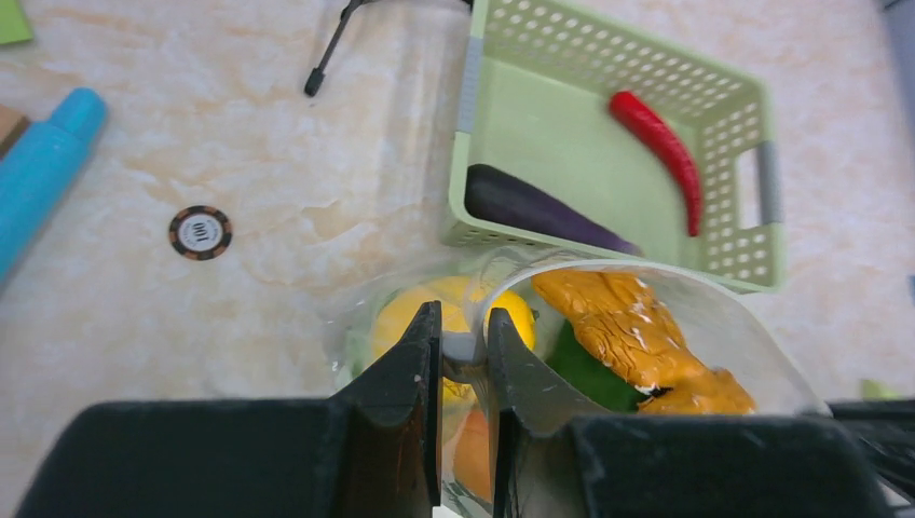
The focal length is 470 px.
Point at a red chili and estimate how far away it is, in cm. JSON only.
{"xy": [630, 110], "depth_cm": 45.0}
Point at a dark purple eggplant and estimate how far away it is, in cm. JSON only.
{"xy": [503, 200], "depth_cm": 35.6}
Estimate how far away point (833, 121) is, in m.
0.60
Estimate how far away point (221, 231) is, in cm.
32.8
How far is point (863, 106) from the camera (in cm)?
63.1
